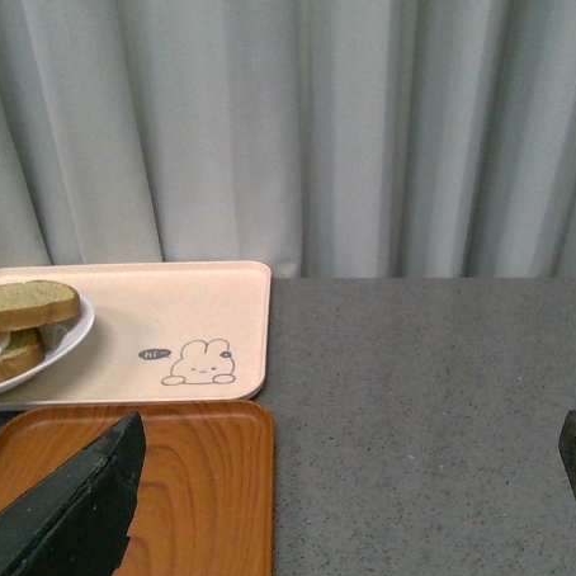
How far sideways must you move the gripper to be aligned with the orange tray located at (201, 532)? Tell me briefly.
7.5 cm left, approximately.
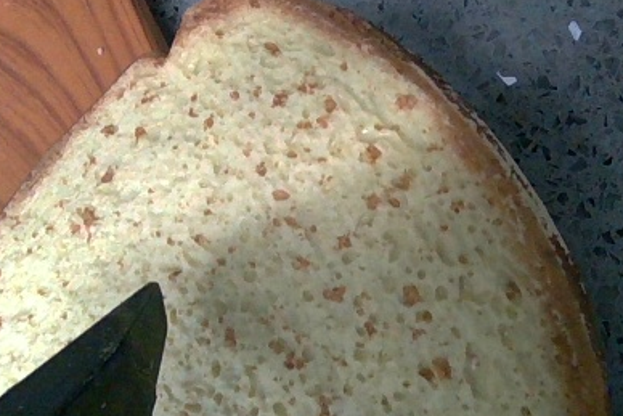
How far sideways must you move the gripper to be aligned with the orange tray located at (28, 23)? Tell me briefly.
9.7 cm left, approximately.
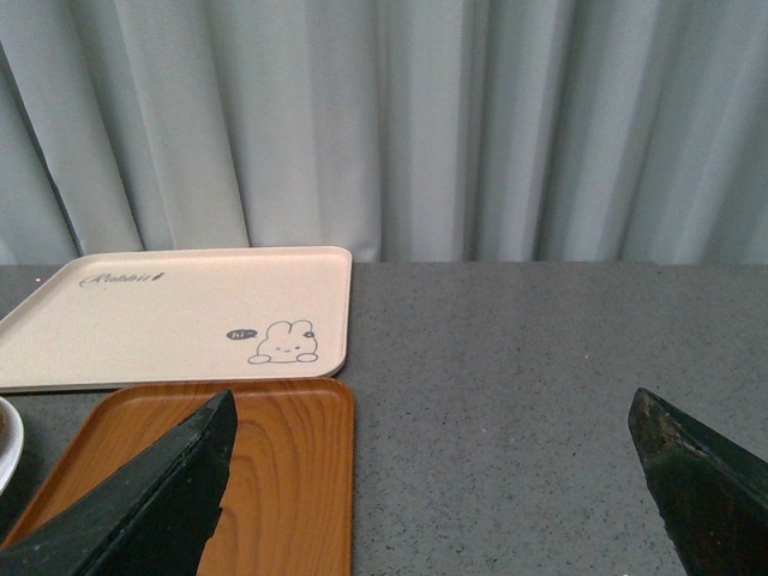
How far sideways must you move the gripper to be aligned with the orange tray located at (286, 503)? Tell me briefly.
7.8 cm left, approximately.
